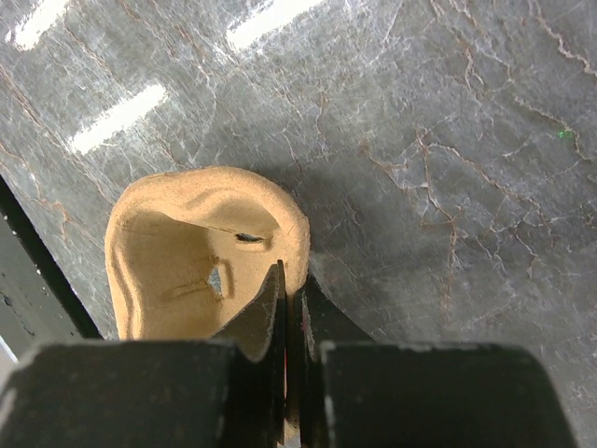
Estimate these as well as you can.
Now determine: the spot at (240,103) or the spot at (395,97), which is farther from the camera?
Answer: the spot at (240,103)
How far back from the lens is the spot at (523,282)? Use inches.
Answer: 5.3 inches
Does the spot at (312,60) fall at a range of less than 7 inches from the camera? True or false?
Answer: true
